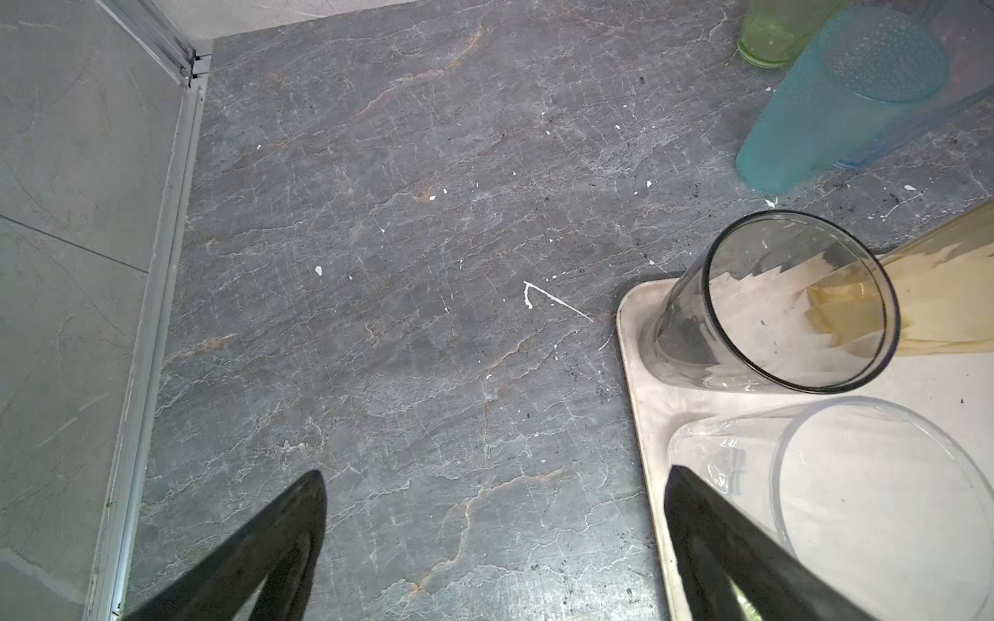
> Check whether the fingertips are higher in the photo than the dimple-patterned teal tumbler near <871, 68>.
No
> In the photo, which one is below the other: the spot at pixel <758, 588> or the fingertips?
The spot at pixel <758, 588>
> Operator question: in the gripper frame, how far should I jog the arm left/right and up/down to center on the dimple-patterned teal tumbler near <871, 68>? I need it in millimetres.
Right by 251 millimetres, up by 110 millimetres
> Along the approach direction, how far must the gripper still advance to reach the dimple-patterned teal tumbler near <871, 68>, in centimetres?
Approximately 20.3 centimetres
